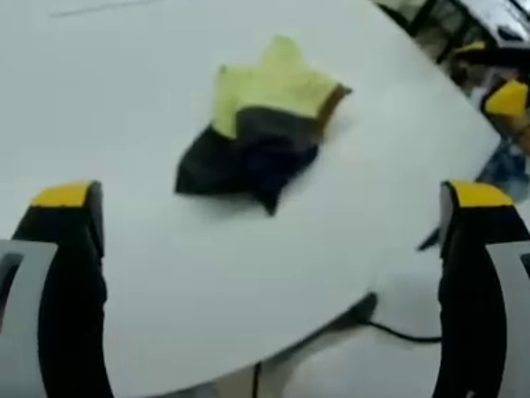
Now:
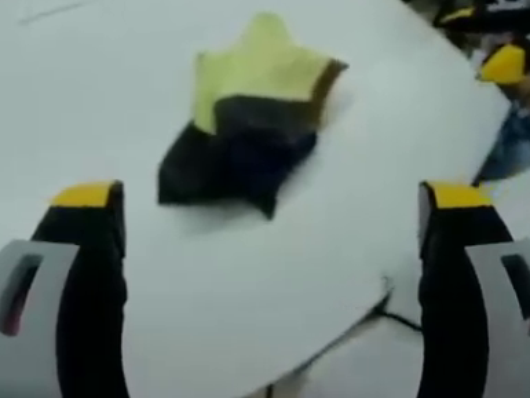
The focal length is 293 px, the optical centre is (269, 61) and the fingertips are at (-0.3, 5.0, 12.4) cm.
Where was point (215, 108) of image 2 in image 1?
[236, 115]
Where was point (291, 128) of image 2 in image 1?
[299, 139]
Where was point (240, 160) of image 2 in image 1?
[256, 162]
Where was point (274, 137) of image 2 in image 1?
[284, 145]
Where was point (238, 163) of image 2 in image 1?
[255, 164]
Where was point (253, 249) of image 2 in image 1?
[255, 241]
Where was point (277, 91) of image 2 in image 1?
[290, 106]
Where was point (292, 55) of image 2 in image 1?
[305, 76]
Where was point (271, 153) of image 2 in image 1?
[280, 159]
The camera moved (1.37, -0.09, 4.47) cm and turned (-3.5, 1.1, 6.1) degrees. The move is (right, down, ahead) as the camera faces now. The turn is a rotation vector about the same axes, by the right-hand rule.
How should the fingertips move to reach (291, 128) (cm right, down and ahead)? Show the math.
Match in image 1: (299, 139)
Lens distortion: too large to triangulate
Depth ≈ 24.8 cm
Right of the camera = (x - centre x) · depth / focal length = (291 - 269) · 24.8 / 293 = 1.9 cm
Down from the camera = (y - centre y) · depth / focal length = (128 - 61) · 24.8 / 293 = 5.7 cm
From the fingertips = (right, down, depth) - fingertips = (1.9, 5.7, 24.8) - (-0.3, 5.0, 12.4) = (2.2, 0.7, 12.4) cm
Between the fingers? no
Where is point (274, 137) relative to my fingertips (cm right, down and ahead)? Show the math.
Match in image 1: (284, 145)
Lens distortion: small
With the camera's turn undone = (284, 145) rotated by (3.5, -1.1, -6.1) degrees = (286, 124)
Parallax in y = 124 - 137 = -13 px
Pixels from centre = 124 - 61 = 63 px
Depth = (focal length · move down - pixels from centre · move ahead) / parallax = (293 · (-0.09) - 63 · 4.47) / (-13) = (-26.37 - 281.61) / (-13) = -307.98 / (-13) = 23.7 cm
Right of the camera = (x - centre x) · depth / focal length = (274 - 269) · 23.7 / 293 = 0.4 cm
Down from the camera = (y - centre y) · depth / focal length = (137 - 61) · 23.7 / 293 = 6.1 cm
From the fingertips = (right, down, depth) - fingertips = (0.4, 6.1, 23.7) - (-0.3, 5.0, 12.4) = (0.7, 1.1, 11.3) cm
Between the fingers? no
